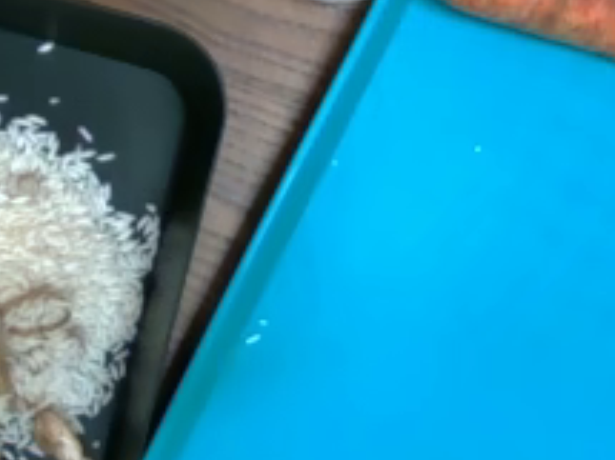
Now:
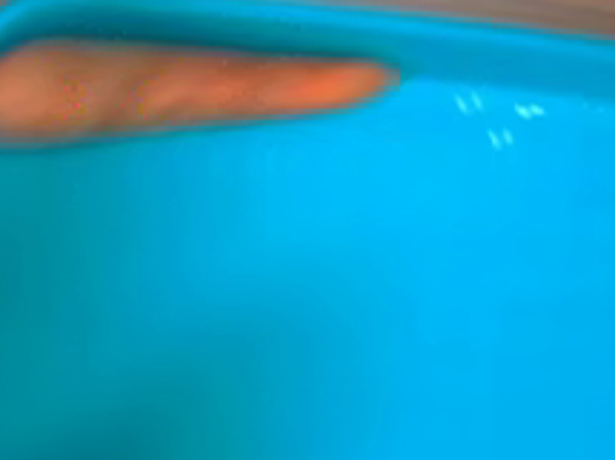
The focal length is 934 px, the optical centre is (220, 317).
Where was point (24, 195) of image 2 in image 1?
[422, 55]
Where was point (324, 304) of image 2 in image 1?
[614, 237]
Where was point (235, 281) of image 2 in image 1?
[555, 191]
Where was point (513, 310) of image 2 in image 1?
out of view
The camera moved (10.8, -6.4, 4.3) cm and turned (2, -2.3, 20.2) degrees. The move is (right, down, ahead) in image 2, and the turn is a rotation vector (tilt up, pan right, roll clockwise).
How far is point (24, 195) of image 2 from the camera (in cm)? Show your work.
Same point in image 1: (422, 55)
Lens distortion: small
With the camera's turn undone = (422, 55) rotated by (-2, 2.3, -20.2) degrees = (361, 28)
Parallax in x = 361 − 24 = 337 px
Pixels from centre = 361 − 220 = 141 px
Depth = (focal length × move right − pixels from centre × move ahead) / parallax = (934 × 10.8 − 141 × 4.3) / 337 = (10087.2 − 606.3) / 337 = 9480.9 / 337 = 28.1 cm
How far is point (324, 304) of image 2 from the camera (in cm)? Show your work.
Same point in image 1: (614, 237)
Lens distortion: small
With the camera's turn undone = (614, 237) rotated by (-2, 2.3, -20.2) degrees = (609, 129)
Parallax in x = 609 − 324 = 285 px
Pixels from centre = 609 − 220 = 389 px
Depth = (focal length × move right − pixels from centre × move ahead) / parallax = (934 × 10.8 − 389 × 4.3) / 285 = (10087.2 − 1672.7) / 285 = 8414.5 / 285 = 29.5 cm
